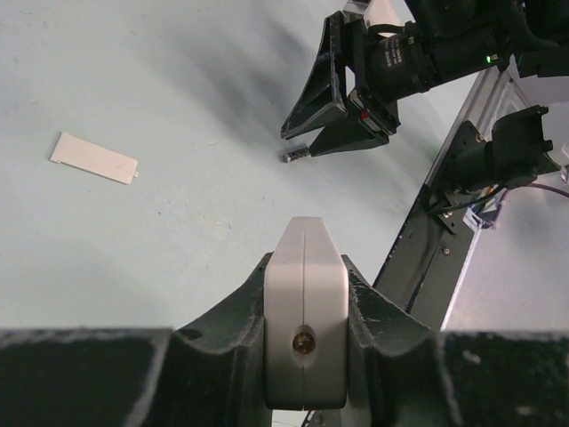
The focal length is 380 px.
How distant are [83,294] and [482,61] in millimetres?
372

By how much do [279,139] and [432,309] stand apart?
0.295m

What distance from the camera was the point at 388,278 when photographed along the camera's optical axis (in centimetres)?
46.6

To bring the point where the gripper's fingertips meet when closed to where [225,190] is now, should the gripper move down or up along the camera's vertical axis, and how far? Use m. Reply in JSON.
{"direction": "up", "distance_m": 0.042}

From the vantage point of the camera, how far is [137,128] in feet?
1.184

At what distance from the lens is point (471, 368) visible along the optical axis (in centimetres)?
3.1

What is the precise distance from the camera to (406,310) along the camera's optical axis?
472 mm

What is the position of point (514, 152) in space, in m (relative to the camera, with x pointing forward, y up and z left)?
(0.455, 0.076, -0.288)

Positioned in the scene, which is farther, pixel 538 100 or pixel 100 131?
pixel 538 100

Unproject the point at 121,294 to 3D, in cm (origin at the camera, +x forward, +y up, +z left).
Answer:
(32.7, -6.7, 13.4)

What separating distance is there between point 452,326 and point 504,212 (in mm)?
242

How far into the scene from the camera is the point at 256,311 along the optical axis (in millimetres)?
90

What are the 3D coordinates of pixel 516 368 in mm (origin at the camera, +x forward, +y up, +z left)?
(30, -13, -19)

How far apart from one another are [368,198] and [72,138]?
32.3 centimetres

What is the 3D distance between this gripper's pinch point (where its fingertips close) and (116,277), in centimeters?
23.5

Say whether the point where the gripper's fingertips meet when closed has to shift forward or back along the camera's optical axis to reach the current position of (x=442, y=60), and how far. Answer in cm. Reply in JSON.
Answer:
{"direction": "forward", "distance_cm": 16.2}

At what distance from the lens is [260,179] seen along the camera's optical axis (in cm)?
41.2

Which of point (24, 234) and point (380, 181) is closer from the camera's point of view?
point (24, 234)

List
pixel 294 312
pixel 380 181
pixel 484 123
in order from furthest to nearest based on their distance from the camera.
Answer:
1. pixel 484 123
2. pixel 380 181
3. pixel 294 312

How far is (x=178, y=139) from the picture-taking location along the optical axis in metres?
0.378

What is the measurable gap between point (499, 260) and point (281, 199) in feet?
1.289

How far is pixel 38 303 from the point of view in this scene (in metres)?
0.300

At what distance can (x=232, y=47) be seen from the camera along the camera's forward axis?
16.86 inches

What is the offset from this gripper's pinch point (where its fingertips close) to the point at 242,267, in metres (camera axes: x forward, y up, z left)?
(0.233, -0.034, 0.051)

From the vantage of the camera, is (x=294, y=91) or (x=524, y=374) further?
(x=294, y=91)

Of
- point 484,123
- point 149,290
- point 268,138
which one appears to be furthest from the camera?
point 484,123

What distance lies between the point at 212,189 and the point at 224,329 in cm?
31.3
